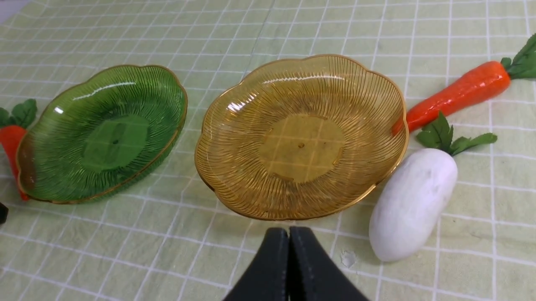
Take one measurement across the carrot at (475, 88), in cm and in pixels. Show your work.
Physical size ≈ 3.9 cm
Opposite edges: (466, 72), (483, 101)
Size in the image = √((483 − 466)² + (101 − 72)²) = 34 px
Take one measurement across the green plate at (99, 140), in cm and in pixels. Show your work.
Physical size ≈ 24.9 cm
Opposite edges: (18, 180), (185, 91)
Size in the image = √((185 − 18)² + (180 − 91)²) = 189 px
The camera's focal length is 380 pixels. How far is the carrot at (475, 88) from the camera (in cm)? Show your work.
Depth = focal length × physical size / size in the image = 380 × 3.9 / 34 = 43.6 cm
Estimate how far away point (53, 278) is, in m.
0.446
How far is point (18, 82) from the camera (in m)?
0.728
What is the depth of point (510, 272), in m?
0.344
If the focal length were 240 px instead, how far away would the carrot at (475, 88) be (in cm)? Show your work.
Depth = focal length × physical size / size in the image = 240 × 3.9 / 34 = 27.5 cm
